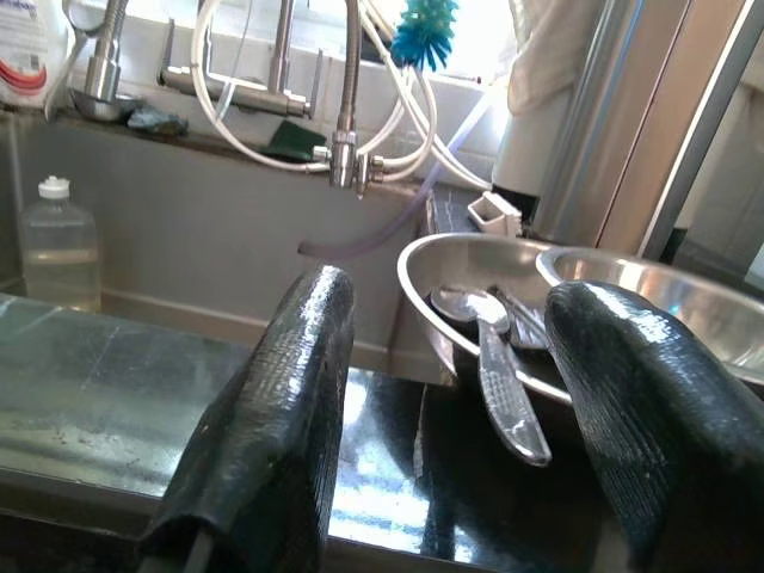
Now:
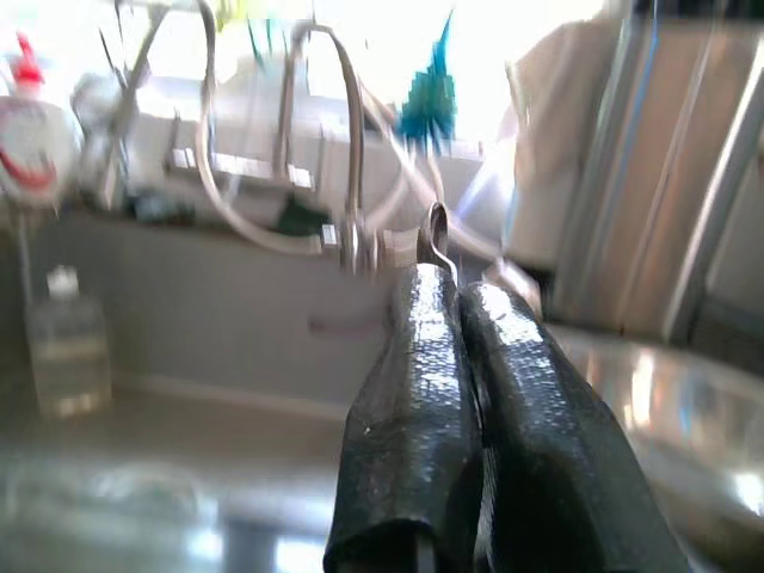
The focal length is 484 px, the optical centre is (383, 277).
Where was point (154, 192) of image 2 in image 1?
[146, 100]
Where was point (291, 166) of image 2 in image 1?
[286, 83]
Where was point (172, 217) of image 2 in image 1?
[164, 127]
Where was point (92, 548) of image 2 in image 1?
hidden
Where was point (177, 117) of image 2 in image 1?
[171, 22]
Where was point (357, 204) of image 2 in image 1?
[349, 125]
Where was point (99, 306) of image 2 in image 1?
[90, 213]
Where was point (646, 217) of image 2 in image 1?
[629, 145]
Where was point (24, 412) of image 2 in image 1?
hidden
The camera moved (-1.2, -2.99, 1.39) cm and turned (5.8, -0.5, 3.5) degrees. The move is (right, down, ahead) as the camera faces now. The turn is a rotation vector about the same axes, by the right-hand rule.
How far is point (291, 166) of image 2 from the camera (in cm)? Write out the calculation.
In image 1: (286, 83)
Lens distortion: small
With the camera's turn undone = (286, 83) rotated by (-5.8, 0.5, -3.5) degrees = (284, 144)
Shift in y = 144 - 166 = -22 px
Pixels from centre = 144 - 277 = -133 px
Depth = (focal length * move down - pixels from centre * move ahead) / shift = (484 * (-2.99) - (-133) * 1.39) / (-22) = (-1447.16 - (-184.87)) / (-22) = -1262.29 / (-22) = 57.4 cm
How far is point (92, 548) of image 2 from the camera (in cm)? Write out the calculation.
In image 1: hidden, so can't triangulate
Depth: about 41.1 cm
